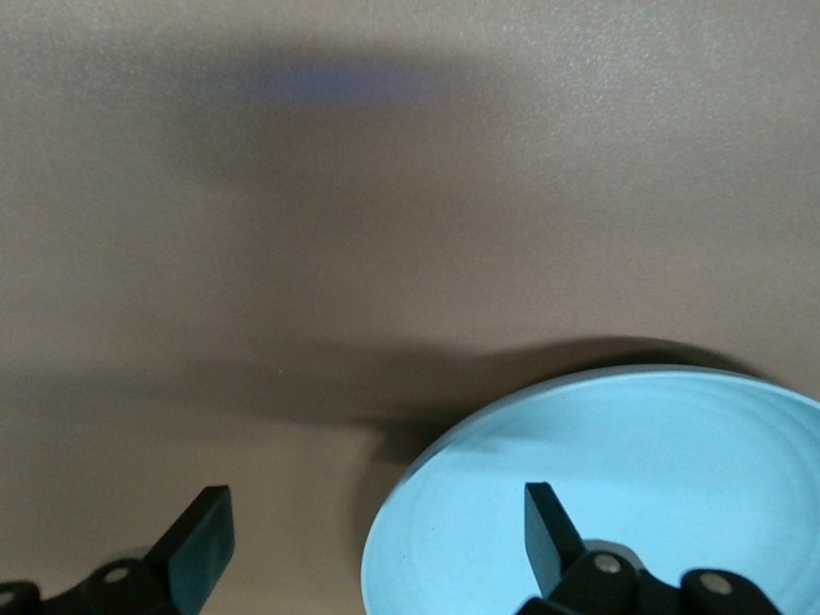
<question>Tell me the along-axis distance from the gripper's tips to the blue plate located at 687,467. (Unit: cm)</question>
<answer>approx. 1.9 centimeters</answer>
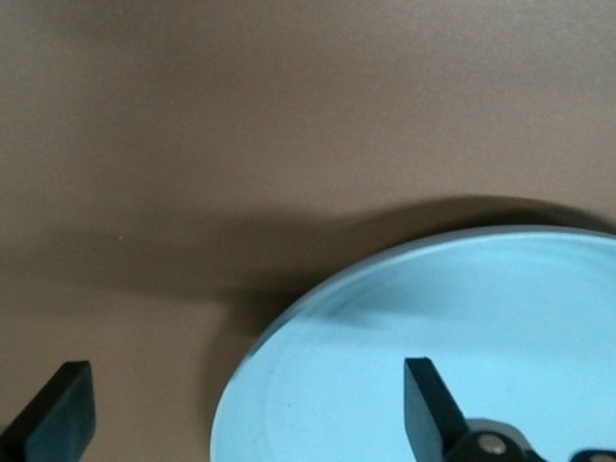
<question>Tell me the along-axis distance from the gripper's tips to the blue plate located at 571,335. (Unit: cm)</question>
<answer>approx. 1.8 centimeters</answer>
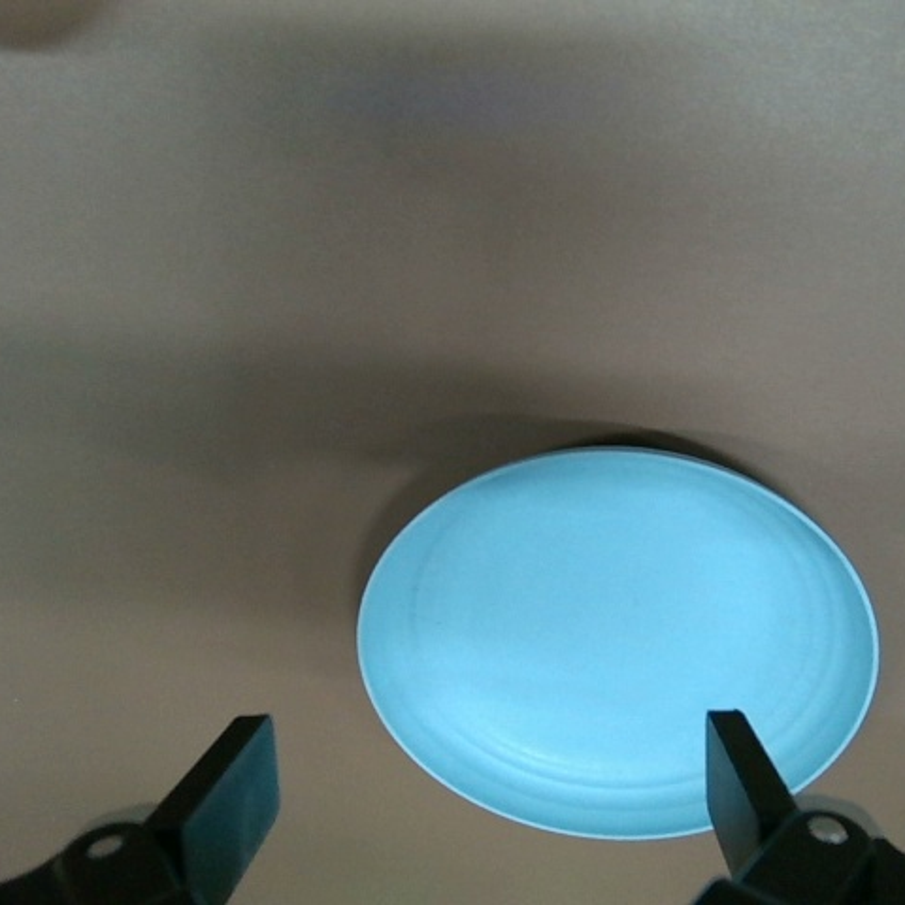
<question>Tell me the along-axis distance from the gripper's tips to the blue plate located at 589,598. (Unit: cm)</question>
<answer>approx. 12.8 centimeters</answer>
